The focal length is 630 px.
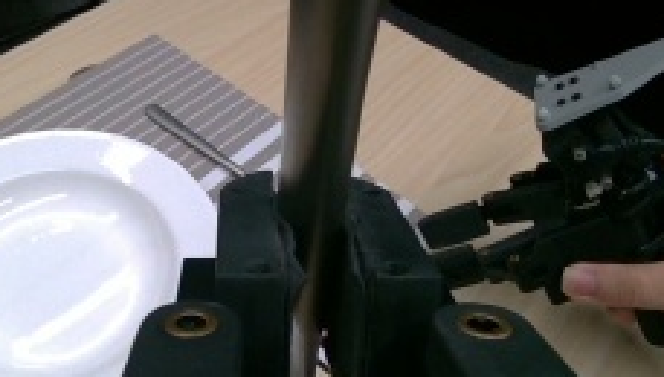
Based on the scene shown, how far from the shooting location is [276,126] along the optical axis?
0.49m

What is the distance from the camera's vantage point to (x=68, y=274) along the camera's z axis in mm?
369

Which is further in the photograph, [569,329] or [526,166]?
[526,166]

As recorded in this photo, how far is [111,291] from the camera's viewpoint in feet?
1.20

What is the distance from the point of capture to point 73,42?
522mm

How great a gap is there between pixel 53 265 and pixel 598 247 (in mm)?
307

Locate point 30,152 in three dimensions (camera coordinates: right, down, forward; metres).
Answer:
(-0.200, -0.024, 0.394)

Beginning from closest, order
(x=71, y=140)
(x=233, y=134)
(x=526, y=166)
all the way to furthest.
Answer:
(x=71, y=140), (x=233, y=134), (x=526, y=166)

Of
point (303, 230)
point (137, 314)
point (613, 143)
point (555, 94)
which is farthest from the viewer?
point (137, 314)

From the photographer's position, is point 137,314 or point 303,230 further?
point 137,314

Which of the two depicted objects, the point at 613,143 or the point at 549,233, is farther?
the point at 549,233

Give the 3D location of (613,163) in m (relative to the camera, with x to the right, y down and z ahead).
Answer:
(0.131, -0.012, 0.316)

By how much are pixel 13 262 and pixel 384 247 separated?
13.79 inches

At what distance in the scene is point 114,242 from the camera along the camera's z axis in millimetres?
390

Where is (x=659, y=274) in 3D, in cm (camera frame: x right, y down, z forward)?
(15.4, 4.1, 32.1)

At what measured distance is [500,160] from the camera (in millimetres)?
511

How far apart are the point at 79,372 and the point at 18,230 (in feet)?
0.37

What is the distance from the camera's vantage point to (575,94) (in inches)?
12.90

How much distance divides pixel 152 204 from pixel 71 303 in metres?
0.08

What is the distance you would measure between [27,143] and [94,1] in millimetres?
960

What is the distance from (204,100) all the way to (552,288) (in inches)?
11.51

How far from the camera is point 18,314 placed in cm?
34.7

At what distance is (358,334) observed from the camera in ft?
0.27
